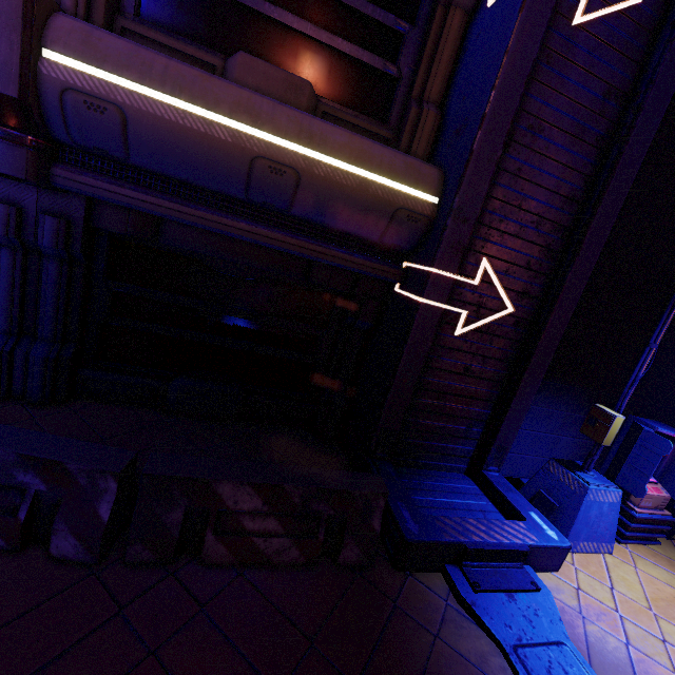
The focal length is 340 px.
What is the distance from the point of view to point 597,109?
4504 mm

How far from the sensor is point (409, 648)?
3.08m

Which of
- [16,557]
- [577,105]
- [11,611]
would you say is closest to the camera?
[11,611]

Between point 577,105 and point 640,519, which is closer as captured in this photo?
point 577,105

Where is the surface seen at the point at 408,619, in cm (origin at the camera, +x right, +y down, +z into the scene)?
(70, 279, 333)

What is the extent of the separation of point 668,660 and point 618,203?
5548 millimetres

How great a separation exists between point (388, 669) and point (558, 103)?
21.3 ft

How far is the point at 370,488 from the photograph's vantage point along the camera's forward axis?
12.1 feet

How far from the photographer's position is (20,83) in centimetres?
321

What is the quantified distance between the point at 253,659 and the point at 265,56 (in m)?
6.77

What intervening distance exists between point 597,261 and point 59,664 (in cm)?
769

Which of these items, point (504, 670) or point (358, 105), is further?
point (358, 105)

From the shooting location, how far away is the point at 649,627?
4.08 metres

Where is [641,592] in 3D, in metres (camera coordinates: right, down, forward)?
(4.17, 3.49, 4.62)

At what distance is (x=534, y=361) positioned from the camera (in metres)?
5.24

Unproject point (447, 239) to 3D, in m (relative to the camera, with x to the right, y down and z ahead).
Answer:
(1.42, -1.25, 4.34)

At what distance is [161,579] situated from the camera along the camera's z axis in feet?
9.98

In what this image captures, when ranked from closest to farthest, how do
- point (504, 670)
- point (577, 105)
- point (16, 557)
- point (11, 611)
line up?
point (11, 611)
point (16, 557)
point (504, 670)
point (577, 105)

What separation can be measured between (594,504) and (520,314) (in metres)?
3.00

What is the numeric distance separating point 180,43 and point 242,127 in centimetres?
162

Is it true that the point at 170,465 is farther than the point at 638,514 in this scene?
No

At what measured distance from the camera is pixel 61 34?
10.9 ft

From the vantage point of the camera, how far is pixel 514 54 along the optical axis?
12.6 ft
